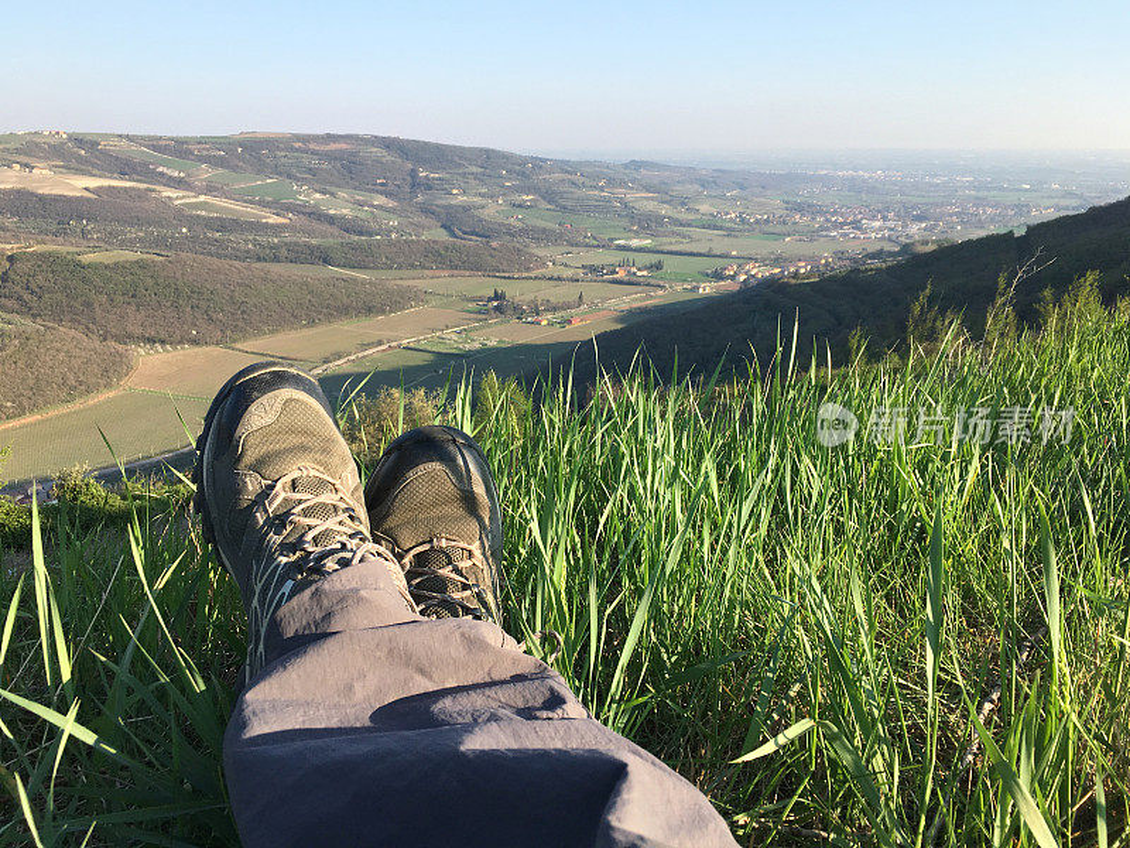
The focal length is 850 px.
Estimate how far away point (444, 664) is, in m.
0.420
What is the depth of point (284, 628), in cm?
45.5
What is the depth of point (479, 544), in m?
0.607
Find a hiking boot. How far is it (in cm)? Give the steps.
Location: (280, 492)
Edge pixels: (260, 362), (260, 667)
Apparent span = 667 - 362 = 305 px
Physical span ≈ 23.0 cm
Depth = focal length × physical span / apparent span = 850 × 23.0 / 305 = 64.1 cm
